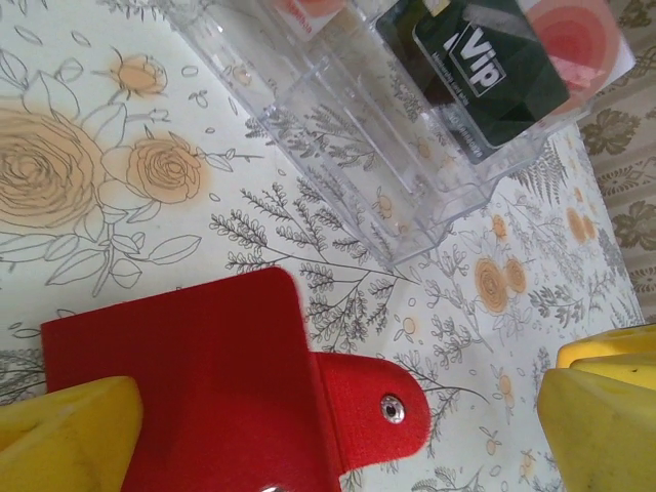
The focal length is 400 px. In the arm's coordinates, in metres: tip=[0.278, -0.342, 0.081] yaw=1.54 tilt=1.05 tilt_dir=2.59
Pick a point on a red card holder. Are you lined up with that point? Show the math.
Red card holder: at (249, 412)
Where the gripper would land if lowered vertically: (220, 401)
Error right in the picture ≈ -0.015 m, after correcting for the viewing angle (in raw pixels, the point is right of the landing spot)
Error up in the picture ≈ -0.004 m
Picture right, in the arm's axes = (cos(yaw), sin(yaw)) = (cos(1.54), sin(1.54)) = (0.031, 1.000)
Picture up, in the arm's axes = (-sin(yaw), cos(yaw)) = (-1.000, 0.031)
Move = error right × picture right + error up × picture up = -0.015 × (0.031, 1.000) + (-0.004) × (-1.000, 0.031) = (0.004, -0.015) m
New position = tip + move = (0.278, -0.342) + (0.004, -0.015) = (0.282, -0.357) m
Distance to move = √(0.004² + (-0.015)²) = 0.016 m
Lined up (within 0.02 m)? 0.016 < 0.02, so yes
